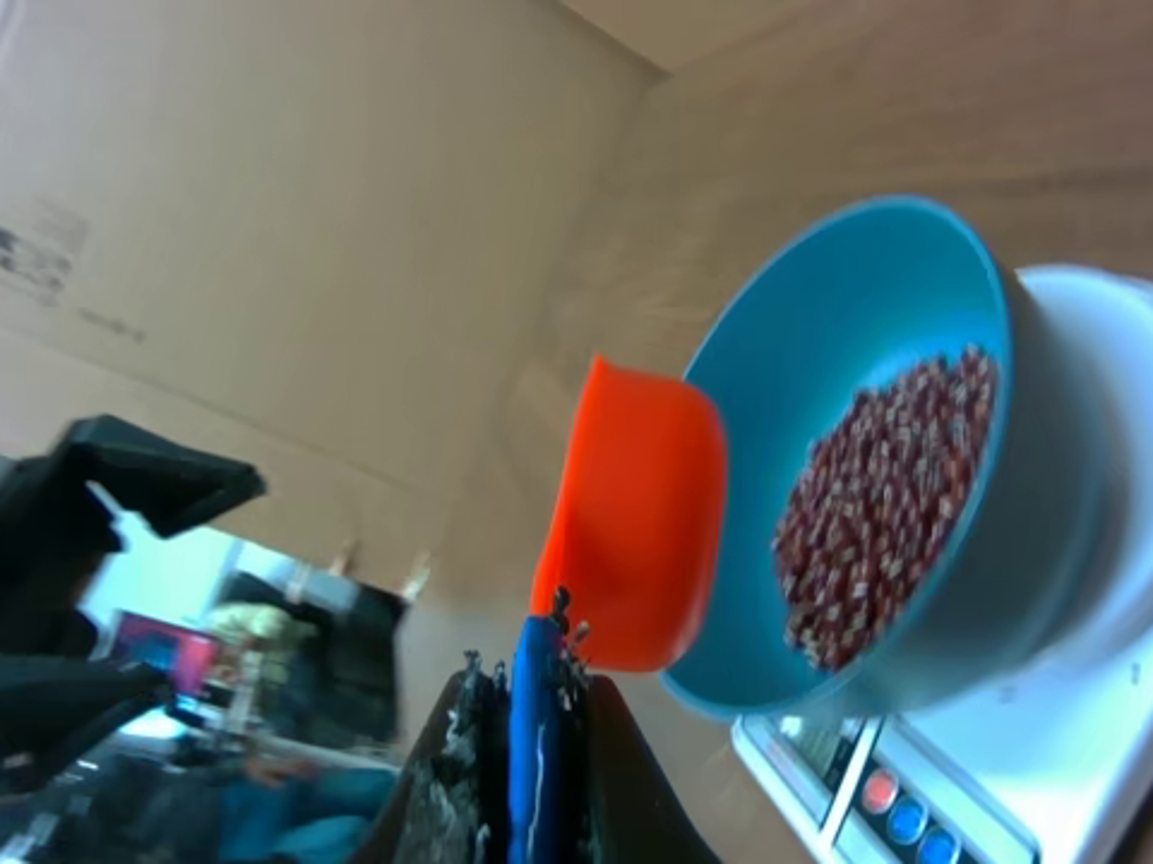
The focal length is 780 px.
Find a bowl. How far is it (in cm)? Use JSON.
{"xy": [887, 291], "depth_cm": 27.8}
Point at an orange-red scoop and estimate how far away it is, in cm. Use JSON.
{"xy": [630, 550], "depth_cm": 13.0}
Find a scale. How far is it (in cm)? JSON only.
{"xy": [1000, 778], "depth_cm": 22.2}
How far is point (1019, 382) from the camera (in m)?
0.176
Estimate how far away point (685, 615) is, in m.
0.134
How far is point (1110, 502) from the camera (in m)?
0.204
